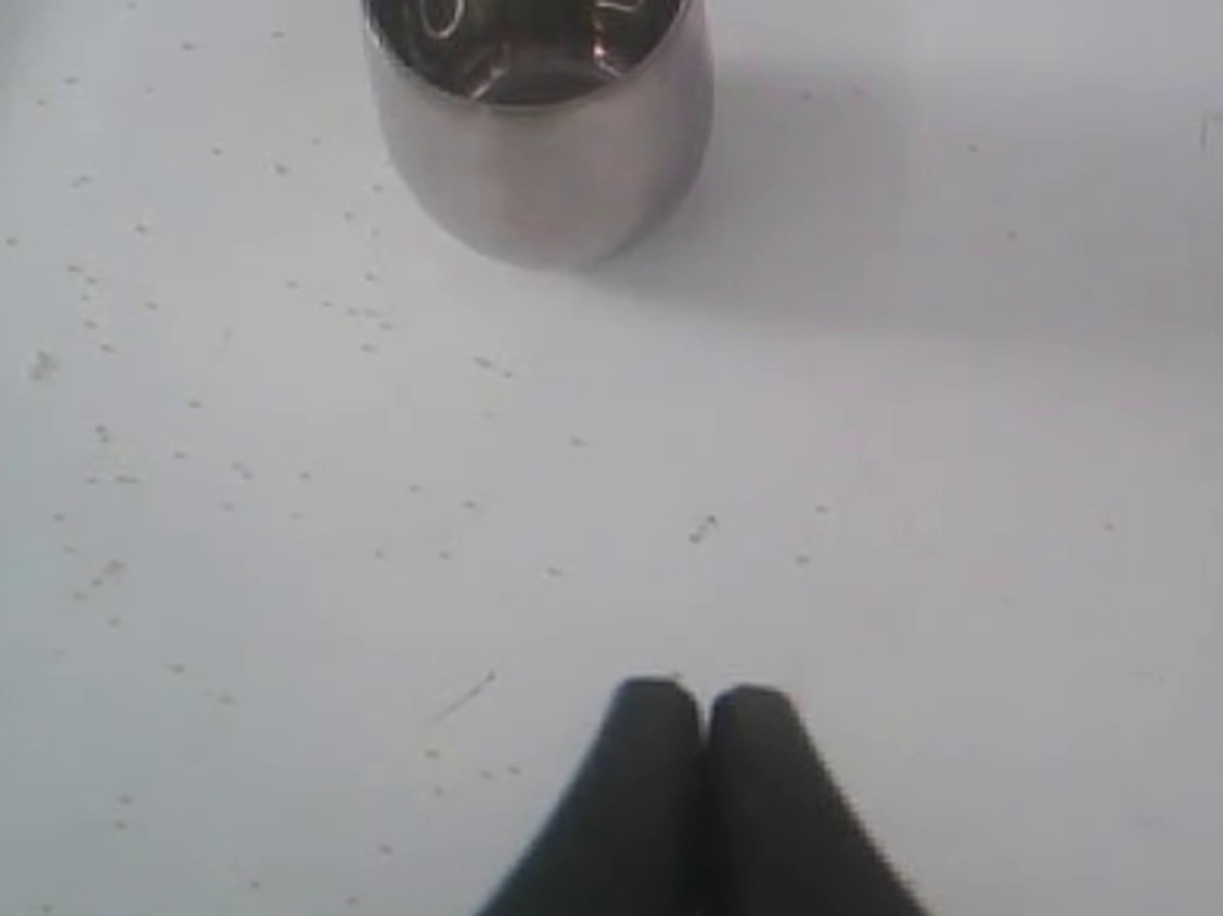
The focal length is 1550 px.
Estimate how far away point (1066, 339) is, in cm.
36.1
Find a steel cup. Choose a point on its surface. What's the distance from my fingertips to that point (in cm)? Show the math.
Where the fingertips would meet: pixel (704, 835), depth ≈ 12.0 cm
Steel cup: pixel (532, 42), depth ≈ 36.7 cm
Ahead = object depth - fingertip depth = 36.7 - 12.0 = 24.7 cm
Right of the fingertips ≈ -4.2 cm
Down from the fingertips ≈ -12.1 cm
Straight-line distance = √(ahead² + right² + down²) = √(24.7² + (-4.2)² + (-12.1)²) = 27.8 cm
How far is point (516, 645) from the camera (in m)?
0.33
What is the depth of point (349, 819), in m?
0.32
